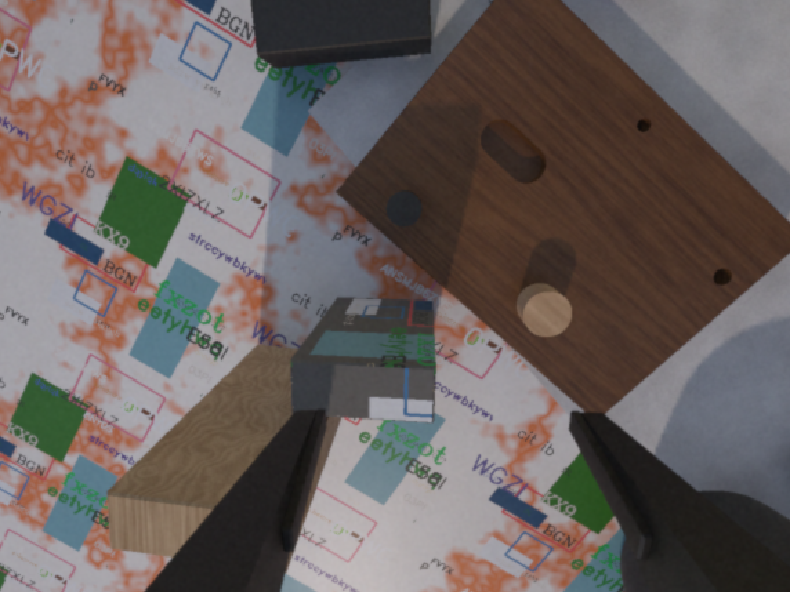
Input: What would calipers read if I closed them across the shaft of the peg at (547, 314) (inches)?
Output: approximately 0.9 inches
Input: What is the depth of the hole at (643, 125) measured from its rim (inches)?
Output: approximately 0.4 inches
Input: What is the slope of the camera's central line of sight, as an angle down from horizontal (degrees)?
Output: approximately 75°
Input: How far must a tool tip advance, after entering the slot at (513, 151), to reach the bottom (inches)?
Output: approximately 0.4 inches
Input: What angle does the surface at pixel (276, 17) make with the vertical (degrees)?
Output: approximately 90°
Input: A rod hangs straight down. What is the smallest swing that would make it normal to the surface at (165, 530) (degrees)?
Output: approximately 0°
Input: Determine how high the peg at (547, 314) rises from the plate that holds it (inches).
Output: approximately 0.7 inches
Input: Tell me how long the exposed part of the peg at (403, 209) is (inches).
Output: approximately 0.5 inches
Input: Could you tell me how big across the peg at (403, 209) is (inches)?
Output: approximately 0.6 inches
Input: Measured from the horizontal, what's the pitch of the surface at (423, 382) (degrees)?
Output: approximately 0°
